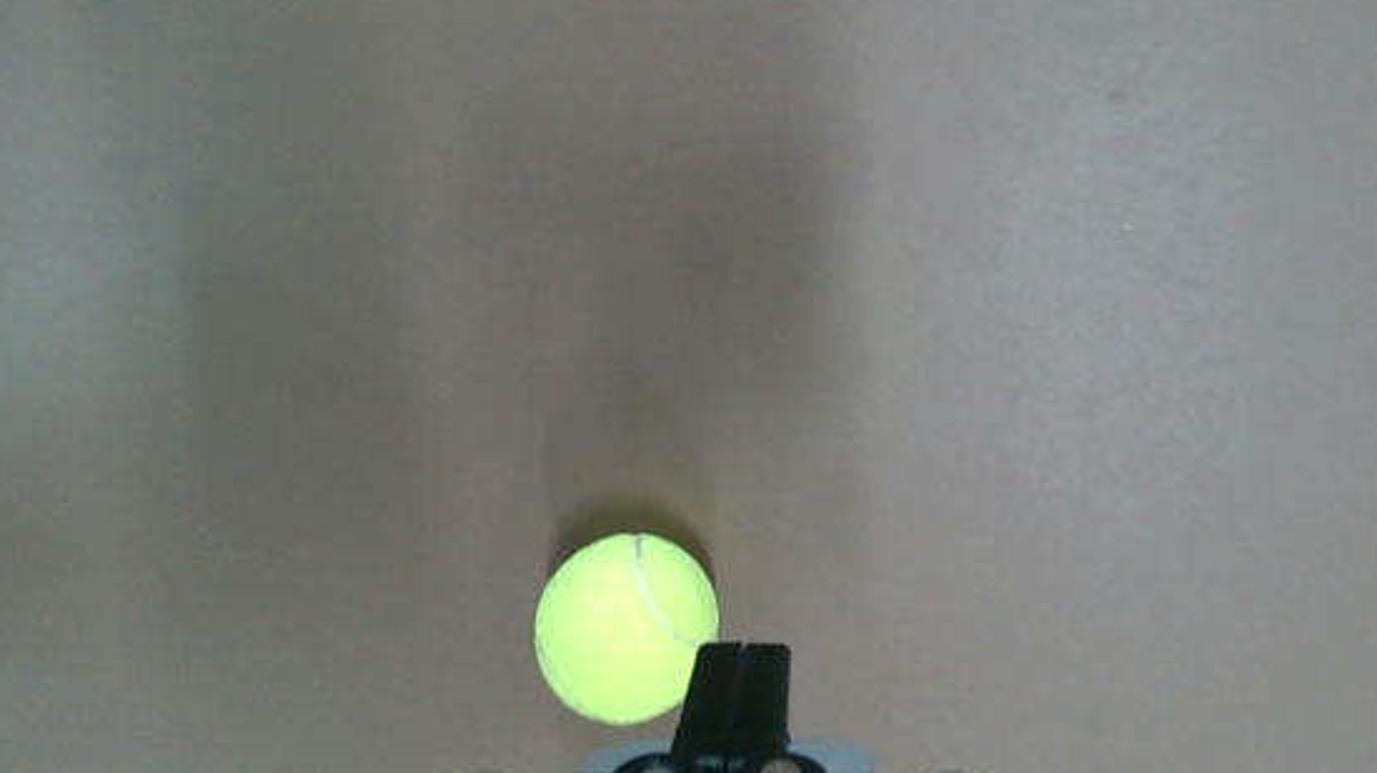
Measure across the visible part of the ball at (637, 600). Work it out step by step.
Actual size ≈ 6.8 cm
Endpoints: (574, 712), (671, 540)
Size in the image = √((671 - 574)² + (712 - 540)²) = 197 px
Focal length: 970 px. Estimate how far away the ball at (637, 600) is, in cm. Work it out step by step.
Distance from the camera = focal length · actual size / size in the image = 970 · 6.8 / 197 = 33.5 cm
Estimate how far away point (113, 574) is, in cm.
40.0
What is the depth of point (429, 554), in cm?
38.0
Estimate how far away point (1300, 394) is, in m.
0.33
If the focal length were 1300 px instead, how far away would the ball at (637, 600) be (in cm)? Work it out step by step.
Distance from the camera = focal length · actual size / size in the image = 1300 · 6.8 / 197 = 44.9 cm
